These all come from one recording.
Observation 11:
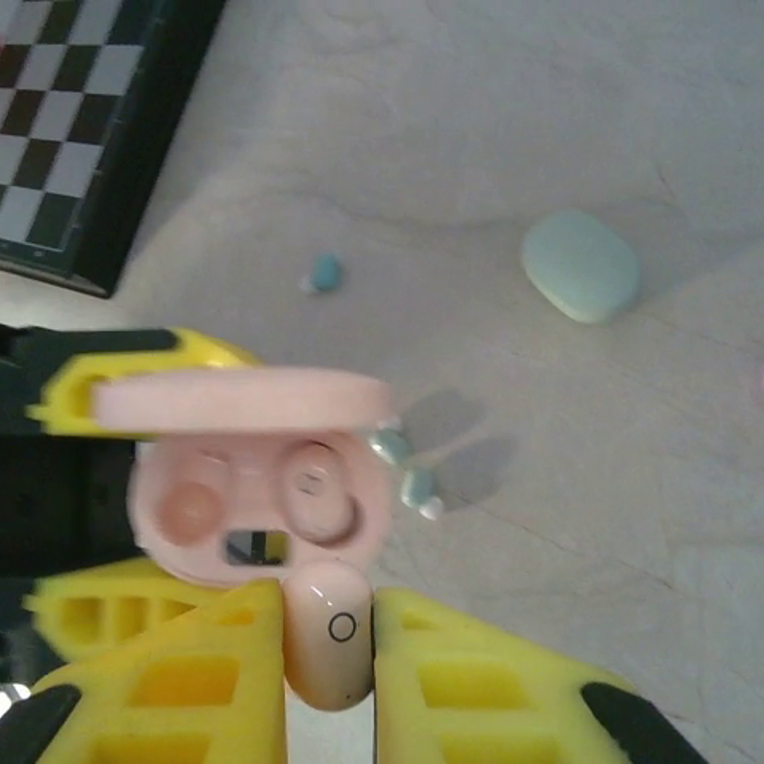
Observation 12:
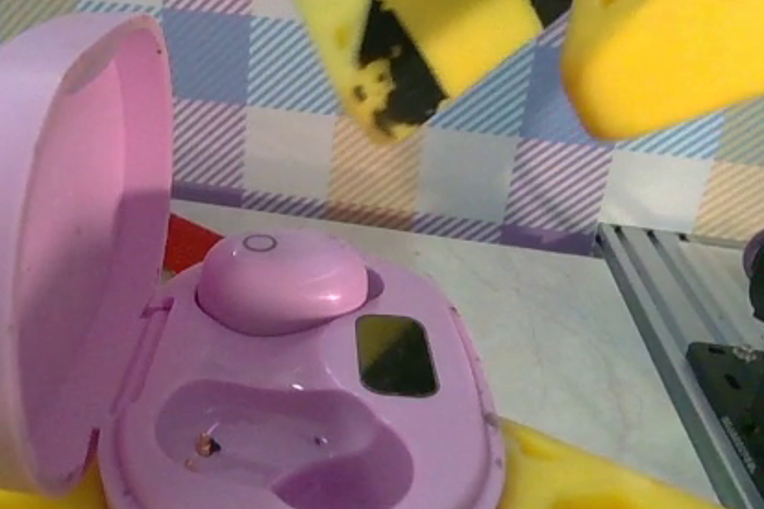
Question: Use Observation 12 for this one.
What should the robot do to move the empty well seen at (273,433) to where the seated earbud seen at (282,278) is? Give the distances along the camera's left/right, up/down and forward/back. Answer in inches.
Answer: 0.0 right, then 0.6 up, then 0.5 forward

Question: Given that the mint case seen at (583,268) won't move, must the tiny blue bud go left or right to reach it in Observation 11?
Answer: right

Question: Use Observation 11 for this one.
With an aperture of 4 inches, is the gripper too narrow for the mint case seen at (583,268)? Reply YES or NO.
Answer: NO

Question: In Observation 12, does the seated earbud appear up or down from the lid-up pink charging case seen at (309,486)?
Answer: up

